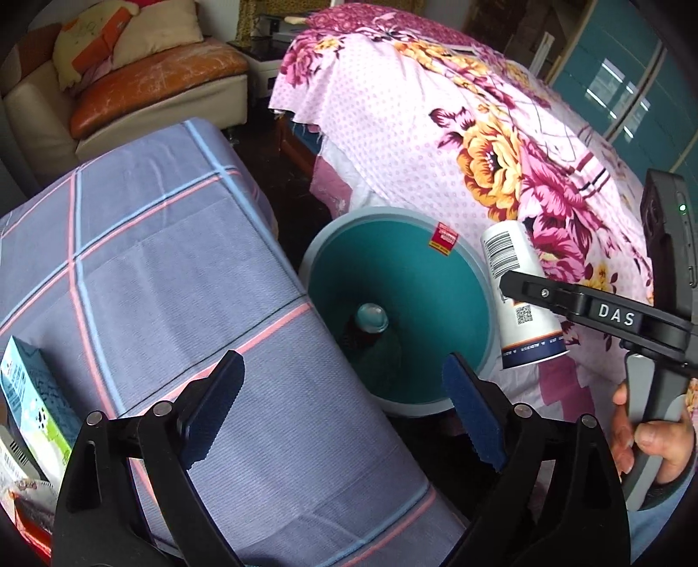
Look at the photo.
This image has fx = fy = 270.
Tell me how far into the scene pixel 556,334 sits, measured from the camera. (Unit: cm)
Maybe 13.5 cm.
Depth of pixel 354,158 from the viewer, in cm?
About 40.1 cm.
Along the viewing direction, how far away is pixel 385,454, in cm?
14.4 cm.
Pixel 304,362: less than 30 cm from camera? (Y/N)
Y
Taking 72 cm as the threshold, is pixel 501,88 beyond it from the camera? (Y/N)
N
